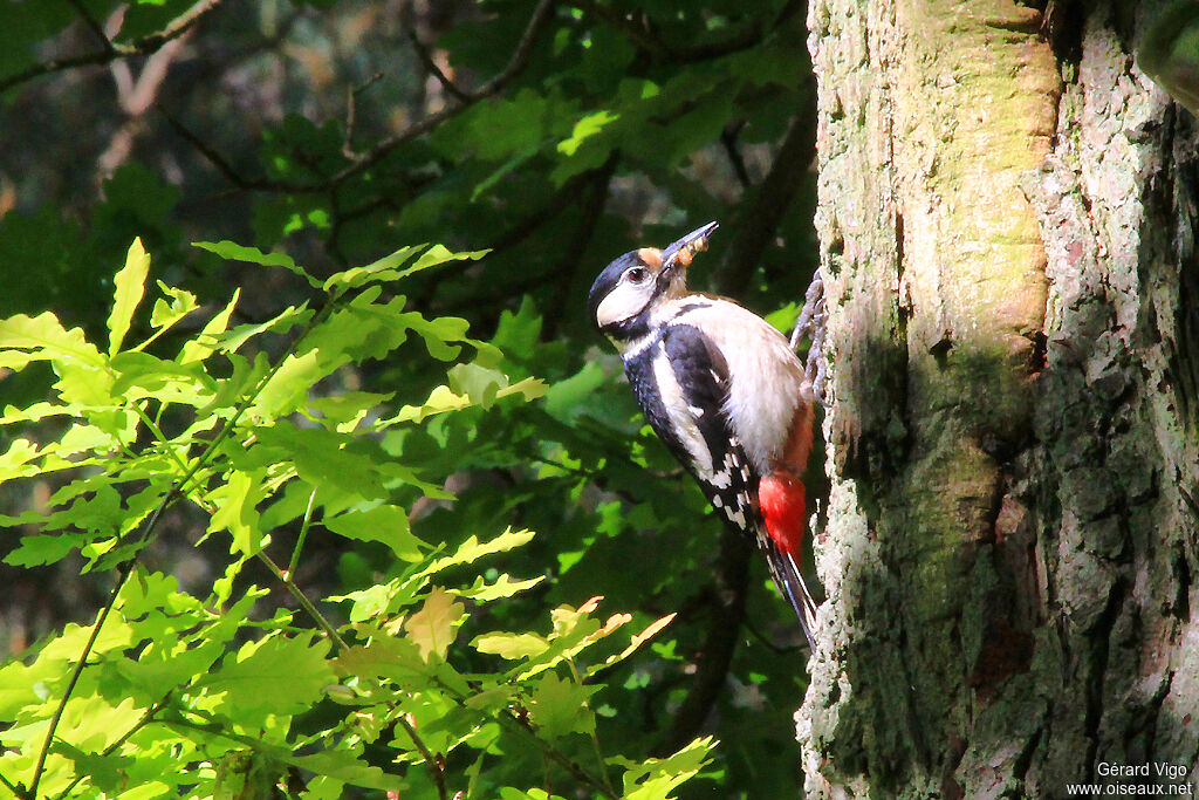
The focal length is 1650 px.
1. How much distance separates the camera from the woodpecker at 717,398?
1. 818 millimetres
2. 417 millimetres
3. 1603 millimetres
1. 818 millimetres
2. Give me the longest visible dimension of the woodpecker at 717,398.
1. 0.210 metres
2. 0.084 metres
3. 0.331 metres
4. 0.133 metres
1. 0.210 metres
